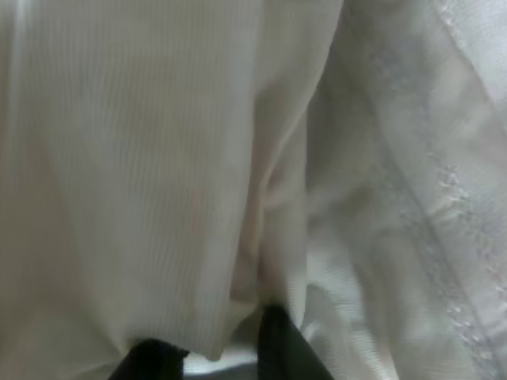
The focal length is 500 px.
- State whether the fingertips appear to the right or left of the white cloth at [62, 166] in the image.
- Right
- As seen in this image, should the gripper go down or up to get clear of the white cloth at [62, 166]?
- Down
